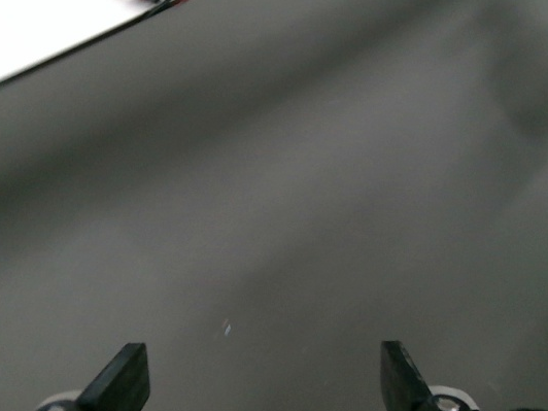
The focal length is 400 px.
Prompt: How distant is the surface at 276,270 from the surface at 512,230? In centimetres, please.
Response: 50.9 cm

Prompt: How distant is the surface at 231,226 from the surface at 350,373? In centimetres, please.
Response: 31.0 cm

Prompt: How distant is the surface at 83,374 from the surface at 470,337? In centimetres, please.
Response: 64.8 cm

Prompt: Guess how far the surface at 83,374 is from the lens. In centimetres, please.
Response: 51.9 cm

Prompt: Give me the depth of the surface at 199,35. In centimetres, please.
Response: 61.9 cm

